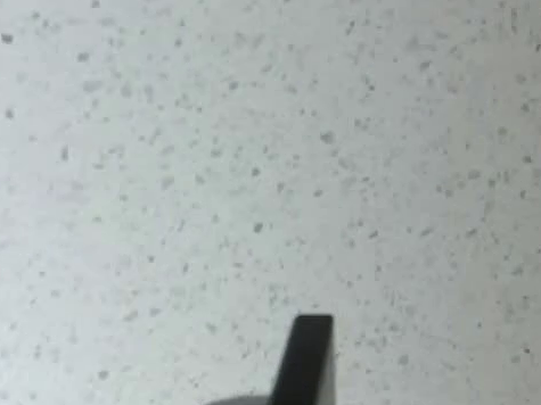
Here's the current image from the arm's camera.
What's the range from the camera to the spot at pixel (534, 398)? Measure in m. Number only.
0.331
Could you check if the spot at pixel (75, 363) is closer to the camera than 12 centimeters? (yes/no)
no
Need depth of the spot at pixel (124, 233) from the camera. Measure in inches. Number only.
11.6
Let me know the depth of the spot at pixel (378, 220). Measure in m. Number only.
0.306
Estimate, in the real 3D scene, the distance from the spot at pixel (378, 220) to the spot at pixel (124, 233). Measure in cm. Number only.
8.9
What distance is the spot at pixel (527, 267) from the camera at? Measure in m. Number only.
0.319
